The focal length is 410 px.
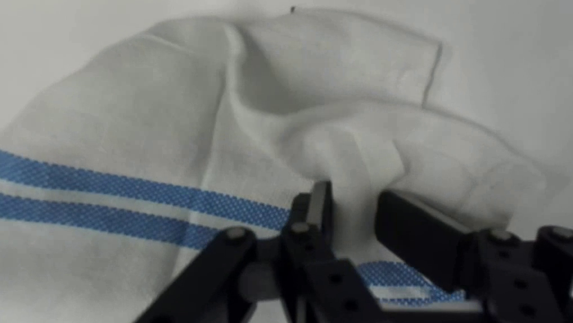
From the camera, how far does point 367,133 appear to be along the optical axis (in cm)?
15.6

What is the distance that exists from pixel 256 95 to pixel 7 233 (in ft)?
0.386

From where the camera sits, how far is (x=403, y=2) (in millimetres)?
140

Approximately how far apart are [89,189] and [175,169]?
0.120 feet

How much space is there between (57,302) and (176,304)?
0.344 feet

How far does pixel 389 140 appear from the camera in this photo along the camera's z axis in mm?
155

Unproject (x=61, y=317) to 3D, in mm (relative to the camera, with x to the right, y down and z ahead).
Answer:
(-93, 64, 169)

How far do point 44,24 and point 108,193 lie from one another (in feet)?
0.259

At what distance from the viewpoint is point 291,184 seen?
160 millimetres

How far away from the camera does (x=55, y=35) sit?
0.579ft

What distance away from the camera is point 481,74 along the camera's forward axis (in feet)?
0.467

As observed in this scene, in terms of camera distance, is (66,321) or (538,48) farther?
(66,321)

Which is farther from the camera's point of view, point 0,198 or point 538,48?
point 0,198

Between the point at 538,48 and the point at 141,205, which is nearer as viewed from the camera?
the point at 538,48

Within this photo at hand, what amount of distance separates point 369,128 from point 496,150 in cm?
4.6

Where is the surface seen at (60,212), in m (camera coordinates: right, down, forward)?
(-0.093, 0.021, 0.168)

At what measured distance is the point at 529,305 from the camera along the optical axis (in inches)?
3.59

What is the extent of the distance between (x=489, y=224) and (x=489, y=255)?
0.046 metres

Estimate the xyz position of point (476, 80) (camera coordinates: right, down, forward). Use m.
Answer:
(0.065, -0.028, 0.144)

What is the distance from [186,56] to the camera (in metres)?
0.161

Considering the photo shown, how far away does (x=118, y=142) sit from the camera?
0.535 ft
